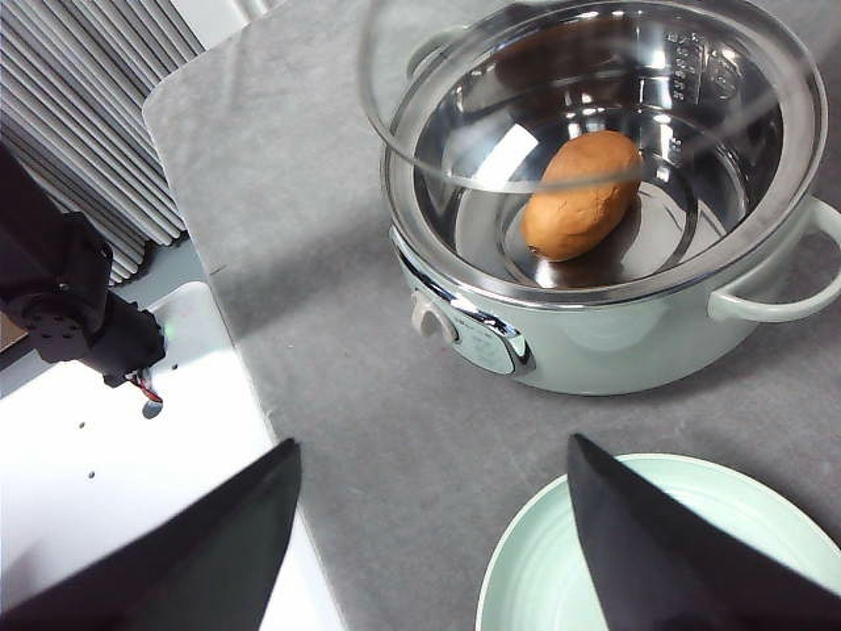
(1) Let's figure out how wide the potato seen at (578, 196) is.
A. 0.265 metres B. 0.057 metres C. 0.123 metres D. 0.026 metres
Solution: B. 0.057 metres
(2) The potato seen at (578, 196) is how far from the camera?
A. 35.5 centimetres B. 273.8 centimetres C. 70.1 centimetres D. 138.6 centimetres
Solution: A. 35.5 centimetres
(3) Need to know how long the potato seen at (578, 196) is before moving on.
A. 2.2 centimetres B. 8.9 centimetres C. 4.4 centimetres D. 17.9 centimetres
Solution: B. 8.9 centimetres
